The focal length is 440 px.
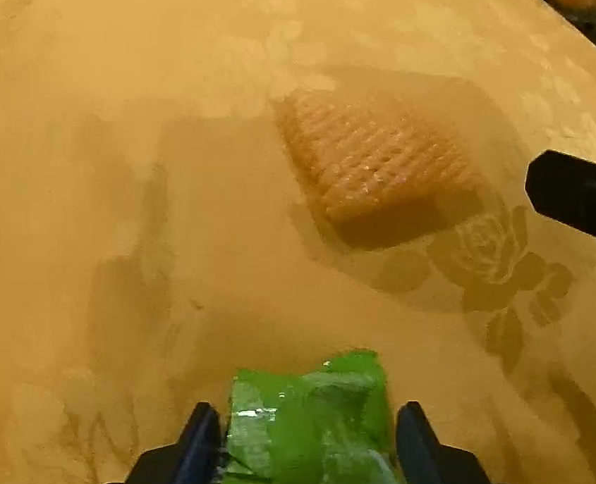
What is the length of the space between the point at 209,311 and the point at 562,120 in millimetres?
238

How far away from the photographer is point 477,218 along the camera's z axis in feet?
0.57

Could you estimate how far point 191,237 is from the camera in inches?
5.97

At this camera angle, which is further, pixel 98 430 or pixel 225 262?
pixel 225 262

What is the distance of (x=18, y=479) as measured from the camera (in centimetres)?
9.8

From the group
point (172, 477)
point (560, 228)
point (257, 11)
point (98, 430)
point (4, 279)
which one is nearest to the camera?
point (172, 477)

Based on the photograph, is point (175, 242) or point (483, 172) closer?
point (175, 242)

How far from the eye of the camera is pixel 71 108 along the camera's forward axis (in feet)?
0.60

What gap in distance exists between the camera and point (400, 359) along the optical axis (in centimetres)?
13.6

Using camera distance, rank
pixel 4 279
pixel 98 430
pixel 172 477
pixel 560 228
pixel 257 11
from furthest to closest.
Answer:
1. pixel 257 11
2. pixel 560 228
3. pixel 4 279
4. pixel 98 430
5. pixel 172 477

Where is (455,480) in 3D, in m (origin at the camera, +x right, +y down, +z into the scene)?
(0.033, 0.048, 0.076)

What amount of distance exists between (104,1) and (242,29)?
0.11 meters

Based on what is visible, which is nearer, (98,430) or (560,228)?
(98,430)

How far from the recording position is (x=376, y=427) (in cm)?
11.6

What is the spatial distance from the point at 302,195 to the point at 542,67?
0.759 feet

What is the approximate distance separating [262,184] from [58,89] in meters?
0.13

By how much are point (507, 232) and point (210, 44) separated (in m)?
0.18

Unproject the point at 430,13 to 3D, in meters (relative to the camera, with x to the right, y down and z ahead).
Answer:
(0.095, -0.173, 0.281)

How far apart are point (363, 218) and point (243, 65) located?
0.357 ft

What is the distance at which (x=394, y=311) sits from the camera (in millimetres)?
145

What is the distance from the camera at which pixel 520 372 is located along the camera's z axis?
0.14 m

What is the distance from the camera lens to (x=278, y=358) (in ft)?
0.43

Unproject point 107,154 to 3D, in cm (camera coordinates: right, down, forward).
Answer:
(-7.9, -3.9, 16.9)
